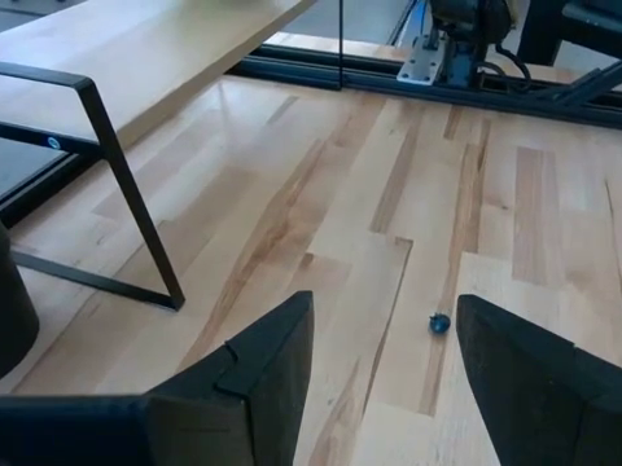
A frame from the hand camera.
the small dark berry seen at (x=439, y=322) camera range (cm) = 30.5
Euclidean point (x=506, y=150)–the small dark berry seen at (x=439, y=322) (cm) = 26.9
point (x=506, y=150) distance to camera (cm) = 47.2
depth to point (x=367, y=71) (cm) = 60.1
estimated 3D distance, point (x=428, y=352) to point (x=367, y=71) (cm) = 44.3
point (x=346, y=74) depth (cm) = 59.5
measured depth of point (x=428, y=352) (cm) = 29.2
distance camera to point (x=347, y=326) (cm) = 31.3
